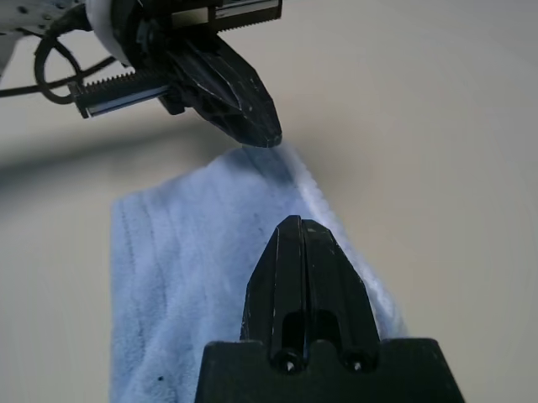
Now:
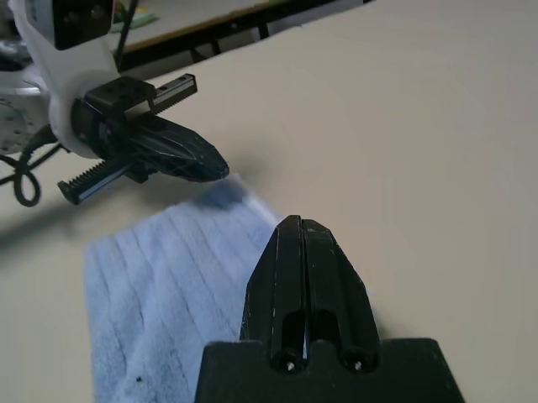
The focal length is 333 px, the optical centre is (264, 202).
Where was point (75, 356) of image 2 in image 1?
[92, 326]
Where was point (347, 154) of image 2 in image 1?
[408, 160]
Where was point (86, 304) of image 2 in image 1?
[107, 269]
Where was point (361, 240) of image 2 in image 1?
[410, 270]
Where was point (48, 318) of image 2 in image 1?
[67, 274]
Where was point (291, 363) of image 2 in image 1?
on the gripper
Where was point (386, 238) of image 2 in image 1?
[438, 276]
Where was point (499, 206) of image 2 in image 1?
out of view
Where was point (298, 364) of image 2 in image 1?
on the gripper
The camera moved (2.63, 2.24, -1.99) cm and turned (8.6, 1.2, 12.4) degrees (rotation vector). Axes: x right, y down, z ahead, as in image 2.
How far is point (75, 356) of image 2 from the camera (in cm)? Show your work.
Same point in image 1: (92, 326)
Lens distortion: small
With the camera's turn undone = (92, 326) rotated by (-8.6, -1.2, -12.4) degrees = (108, 428)
Disparity in y = 428 - 356 = 72 px
Pixels from centre = 428 - 202 = 226 px
Depth = (focal length · move down - pixels from centre · move ahead) / disparity = (333 · 2.24 - 226 · (-1.99)) / 72 = (745.92 - (-449.74)) / 72 = 1195.66 / 72 = 16.6 cm
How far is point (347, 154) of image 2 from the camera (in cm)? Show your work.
Same point in image 1: (408, 160)
Lens distortion: small
With the camera's turn undone = (408, 160) rotated by (-8.6, -1.2, -12.4) degrees = (391, 181)
Disparity in x = 391 - 347 = 44 px
Pixels from centre = 391 - 264 = 127 px
Depth = (focal length · move right - pixels from centre · move ahead) / disparity = (333 · 2.63 - 127 · (-1.99)) / 44 = (875.79 - (-252.73)) / 44 = 1128.52 / 44 = 25.6 cm
